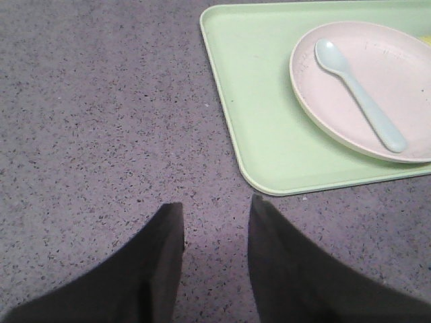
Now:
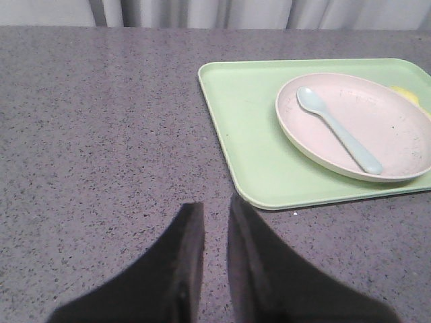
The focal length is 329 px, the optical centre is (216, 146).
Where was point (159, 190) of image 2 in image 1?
[154, 170]
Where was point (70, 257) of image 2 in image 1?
[57, 251]
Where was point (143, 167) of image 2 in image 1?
[136, 142]
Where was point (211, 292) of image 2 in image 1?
[210, 291]
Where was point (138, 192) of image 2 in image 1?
[131, 173]
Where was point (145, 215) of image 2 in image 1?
[138, 201]
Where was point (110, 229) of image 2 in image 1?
[101, 218]
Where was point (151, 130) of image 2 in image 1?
[146, 94]
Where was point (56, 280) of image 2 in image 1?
[42, 278]
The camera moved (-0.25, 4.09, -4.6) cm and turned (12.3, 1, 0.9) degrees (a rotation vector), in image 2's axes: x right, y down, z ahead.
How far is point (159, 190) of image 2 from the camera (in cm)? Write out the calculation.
In image 1: (154, 170)
Lens distortion: small
With the camera's turn undone = (154, 170) rotated by (-12.3, -1, -0.9) degrees = (146, 245)
Shift in y = 245 − 190 = 55 px
Pixels from centre = 245 − 146 = 99 px
Depth = (focal length × move down − pixels from centre × move ahead) / shift = (329 × 4.09 − 99 × (-4.6)) / 55 = (1345.61 − (-455.4)) / 55 = 1801.01 / 55 = 32.7 cm
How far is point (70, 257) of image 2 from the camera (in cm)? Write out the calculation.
In image 1: (57, 251)
Lens distortion: small
With the camera's turn undone = (57, 251) rotated by (-12.3, -1, -0.9) degrees = (36, 340)
Shift in y = 340 − 257 = 83 px
Pixels from centre = 340 − 146 = 194 px
Depth = (focal length × move down − pixels from centre × move ahead) / shift = (329 × 4.09 − 194 × (-4.6)) / 83 = (1345.61 − (-892.4)) / 83 = 2238.01 / 83 = 27.0 cm
